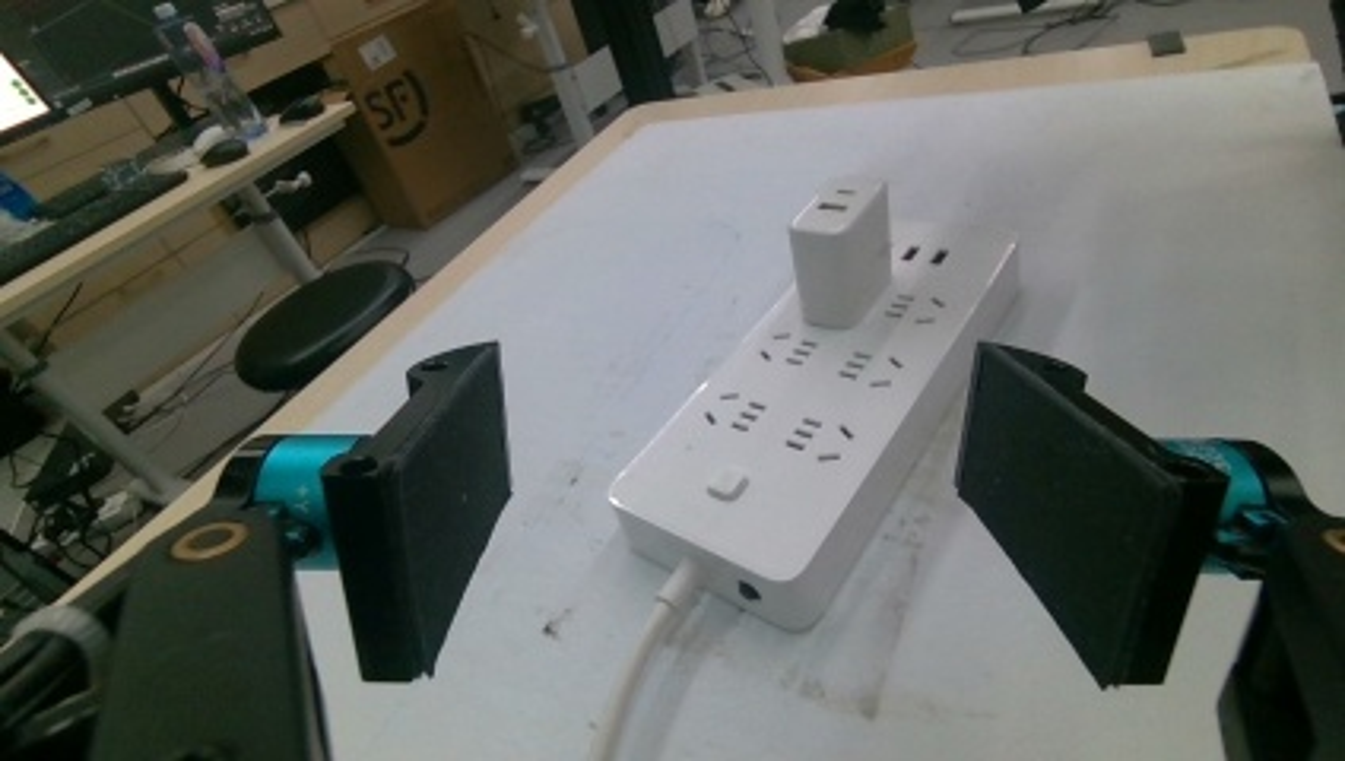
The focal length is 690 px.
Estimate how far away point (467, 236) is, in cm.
235.1
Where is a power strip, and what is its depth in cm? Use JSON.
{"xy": [759, 486], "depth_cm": 24.6}
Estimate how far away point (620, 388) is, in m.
0.36
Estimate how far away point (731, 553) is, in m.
0.23
